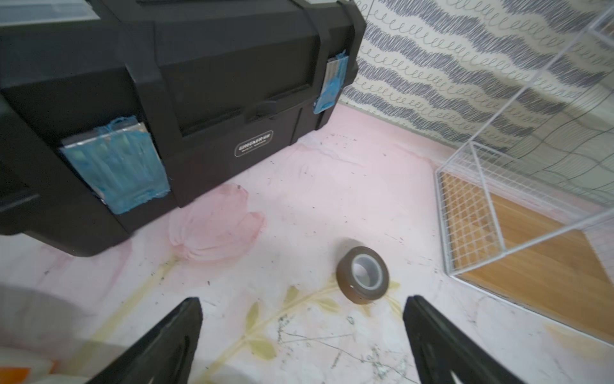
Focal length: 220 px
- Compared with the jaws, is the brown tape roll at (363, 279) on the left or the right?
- right
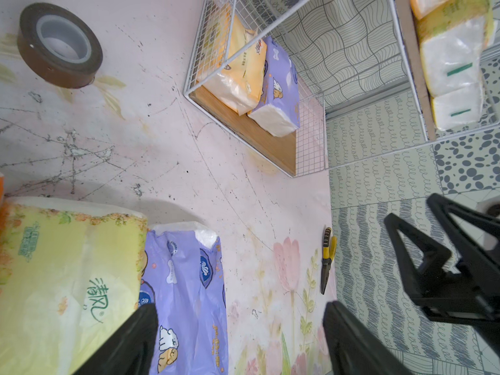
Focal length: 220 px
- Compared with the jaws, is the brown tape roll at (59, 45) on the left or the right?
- left
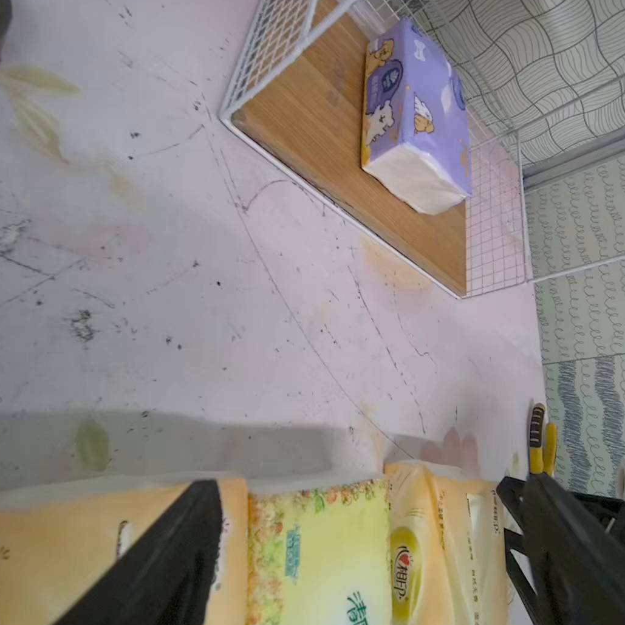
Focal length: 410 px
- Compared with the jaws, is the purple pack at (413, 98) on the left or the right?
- right
